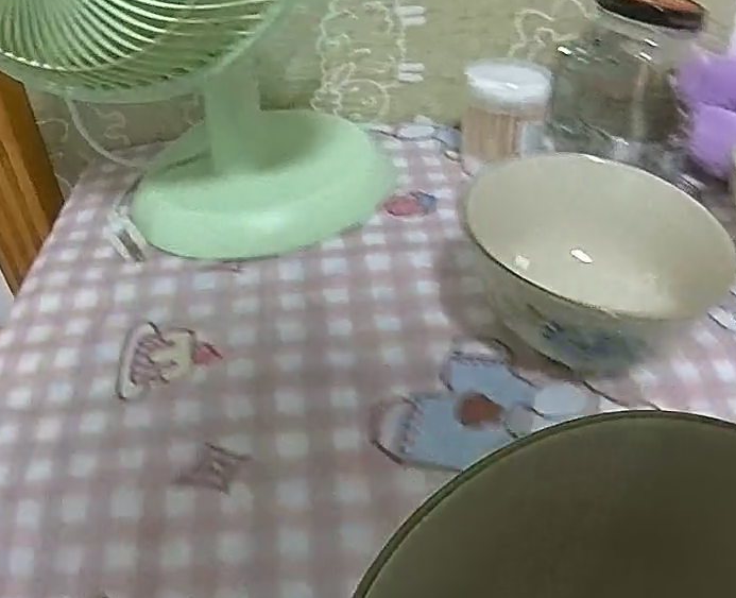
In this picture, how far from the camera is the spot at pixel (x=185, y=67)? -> 290 mm
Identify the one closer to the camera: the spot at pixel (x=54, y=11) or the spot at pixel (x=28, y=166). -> The spot at pixel (x=54, y=11)
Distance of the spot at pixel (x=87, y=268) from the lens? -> 381 mm
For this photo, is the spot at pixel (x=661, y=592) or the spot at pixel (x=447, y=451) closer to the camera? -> The spot at pixel (x=661, y=592)
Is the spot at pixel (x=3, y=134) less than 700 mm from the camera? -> Yes
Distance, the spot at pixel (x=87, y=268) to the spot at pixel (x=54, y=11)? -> 180 mm
